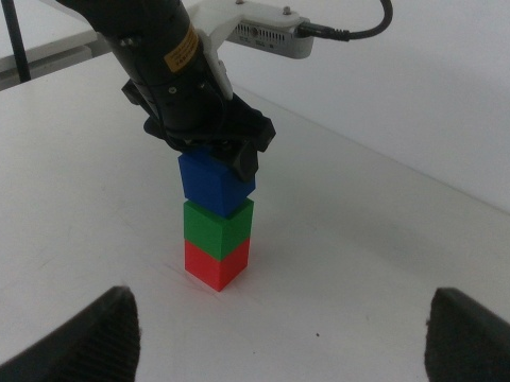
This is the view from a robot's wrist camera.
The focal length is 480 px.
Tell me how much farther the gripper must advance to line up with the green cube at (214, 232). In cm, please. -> Roughly 32.5 centimeters ahead of the tips.
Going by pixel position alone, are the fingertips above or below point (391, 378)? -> In the image, the fingertips are above point (391, 378).
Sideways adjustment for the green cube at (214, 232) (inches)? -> 2.0 inches to the left, more or less.
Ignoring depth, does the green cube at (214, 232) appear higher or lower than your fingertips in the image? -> In the image, the green cube at (214, 232) appears higher than the fingertips.
